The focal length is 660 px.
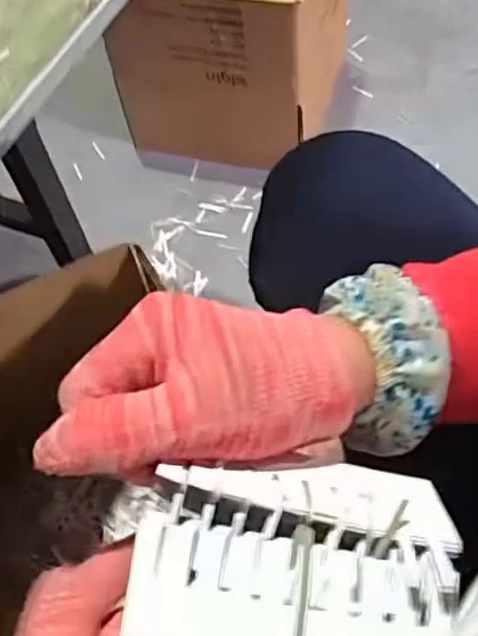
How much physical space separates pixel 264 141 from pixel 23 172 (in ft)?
1.56

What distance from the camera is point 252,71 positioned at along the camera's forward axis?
0.88 metres

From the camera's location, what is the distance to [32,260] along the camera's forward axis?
972 mm

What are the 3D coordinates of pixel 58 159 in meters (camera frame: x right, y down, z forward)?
(-0.301, -0.266, 1.082)

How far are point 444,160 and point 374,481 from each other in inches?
38.51

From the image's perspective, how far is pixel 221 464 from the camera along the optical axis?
0.822 ft

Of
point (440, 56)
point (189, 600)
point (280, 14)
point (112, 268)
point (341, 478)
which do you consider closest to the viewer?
point (189, 600)

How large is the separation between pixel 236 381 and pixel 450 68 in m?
1.00

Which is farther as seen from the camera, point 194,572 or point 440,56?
point 440,56

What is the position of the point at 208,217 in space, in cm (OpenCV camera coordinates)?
(-4.6, -15.1, 98.0)

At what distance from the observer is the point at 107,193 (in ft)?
3.71

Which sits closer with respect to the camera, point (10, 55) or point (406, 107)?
point (10, 55)

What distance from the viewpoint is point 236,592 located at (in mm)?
243

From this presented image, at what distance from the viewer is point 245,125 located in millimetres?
979

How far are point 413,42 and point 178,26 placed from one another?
51.7 centimetres

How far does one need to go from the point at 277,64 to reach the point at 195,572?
30.04 inches

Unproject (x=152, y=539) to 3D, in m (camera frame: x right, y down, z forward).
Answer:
(-0.032, 0.081, 0.247)

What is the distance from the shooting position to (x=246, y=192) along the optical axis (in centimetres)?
100.1

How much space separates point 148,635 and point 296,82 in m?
0.80

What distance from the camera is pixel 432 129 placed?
3.641ft

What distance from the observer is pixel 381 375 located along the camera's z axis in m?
0.27

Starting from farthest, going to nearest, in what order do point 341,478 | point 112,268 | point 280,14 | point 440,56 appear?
point 440,56, point 280,14, point 112,268, point 341,478
